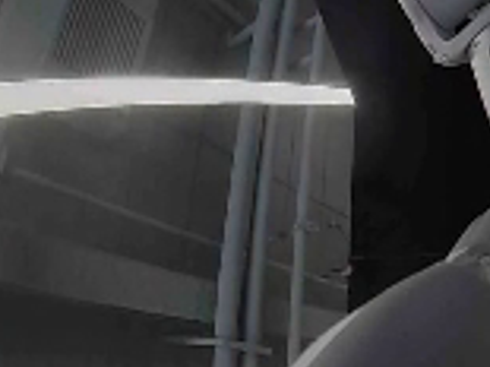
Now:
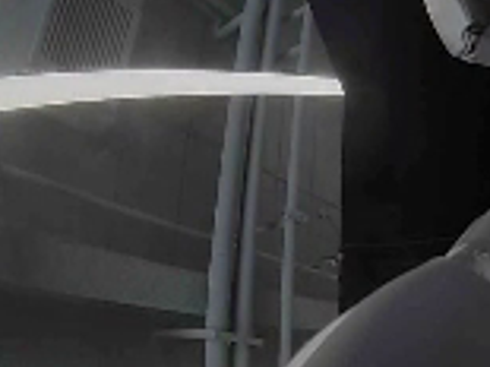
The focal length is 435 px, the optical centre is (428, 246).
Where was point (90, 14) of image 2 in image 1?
[102, 20]
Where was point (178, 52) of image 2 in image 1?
[190, 59]
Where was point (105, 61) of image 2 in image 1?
[117, 67]
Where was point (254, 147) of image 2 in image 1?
[265, 155]
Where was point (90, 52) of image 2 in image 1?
[102, 57]
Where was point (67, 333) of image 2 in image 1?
[76, 337]
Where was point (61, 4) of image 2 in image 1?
[74, 9]
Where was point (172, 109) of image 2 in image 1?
[183, 116]
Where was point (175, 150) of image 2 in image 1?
[186, 157]
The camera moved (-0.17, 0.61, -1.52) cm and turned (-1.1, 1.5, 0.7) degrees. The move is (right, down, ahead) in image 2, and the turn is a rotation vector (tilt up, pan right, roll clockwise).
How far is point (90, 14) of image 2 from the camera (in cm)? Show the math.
Match in image 1: (102, 20)
Lens distortion: too large to triangulate
Estimated depth ~ 180.3 cm
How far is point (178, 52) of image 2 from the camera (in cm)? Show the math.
Match in image 1: (190, 59)
Lens distortion: too large to triangulate
Estimated depth ~ 233.3 cm
